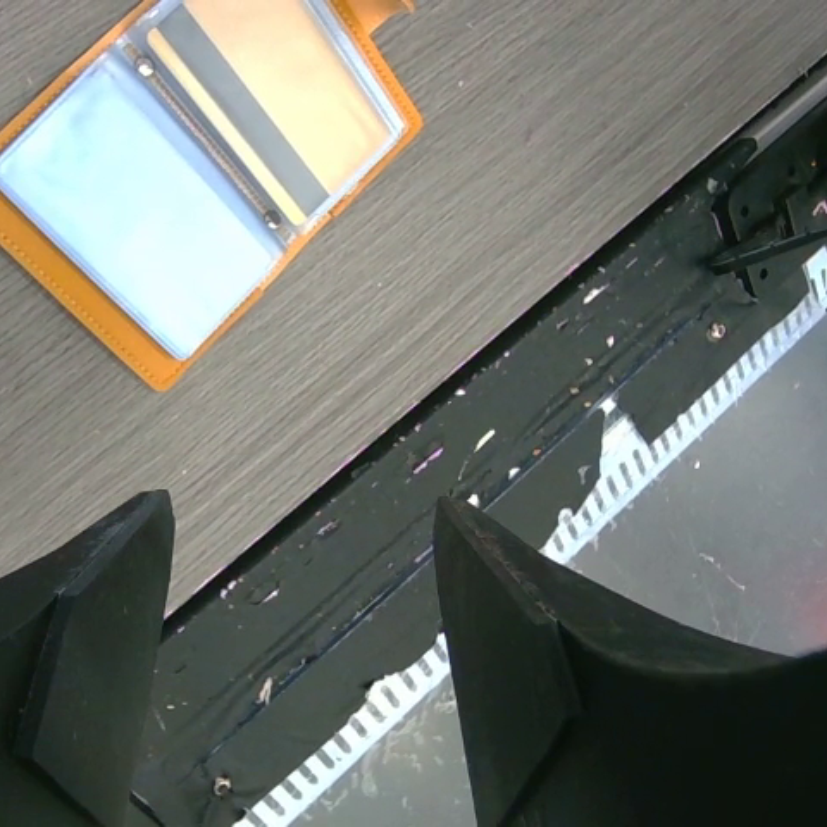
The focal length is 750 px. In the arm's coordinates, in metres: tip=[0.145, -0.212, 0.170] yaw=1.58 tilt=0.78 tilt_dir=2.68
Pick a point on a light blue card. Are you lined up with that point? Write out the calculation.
Light blue card: pixel (107, 176)
Where the gripper would land if lowered straight down: (134, 390)
Gap right in the picture ~ -0.008 m
Gap up in the picture ~ 0.078 m
Picture right, in the arm's axes = (cos(yaw), sin(yaw)) = (cos(1.58), sin(1.58)) = (-0.009, 1.000)
Picture up, in the arm's axes = (-sin(yaw), cos(yaw)) = (-1.000, -0.009)
Move = gap right * picture right + gap up * picture up = -0.008 * (-0.009, 1.000) + 0.078 * (-1.000, -0.009) = (-0.078, -0.009) m
New position = tip + move = (0.145, -0.212) + (-0.078, -0.009) = (0.067, -0.221) m
Distance to move = sqrt((-0.078)**2 + (-0.009)**2) = 0.079 m
Lined up (within 0.02 m)? 0.079 >= 0.02, so no
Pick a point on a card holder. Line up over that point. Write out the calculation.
Card holder: pixel (174, 167)
Where the gripper would land if lowered straight down: (134, 390)
Gap right in the picture ~ 0.016 m
Gap up in the picture ~ 0.083 m
Picture right, in the arm's axes = (cos(yaw), sin(yaw)) = (cos(1.58), sin(1.58)) = (-0.009, 1.000)
Picture up, in the arm's axes = (-sin(yaw), cos(yaw)) = (-1.000, -0.009)
Move = gap right * picture right + gap up * picture up = 0.016 * (-0.009, 1.000) + 0.083 * (-1.000, -0.009) = (-0.083, 0.015) m
New position = tip + move = (0.145, -0.212) + (-0.083, 0.015) = (0.062, -0.197) m
Distance to move = sqrt((-0.083)**2 + 0.015**2) = 0.084 m
Lined up to begin with (within 0.02 m)? 0.084 >= 0.02, so no
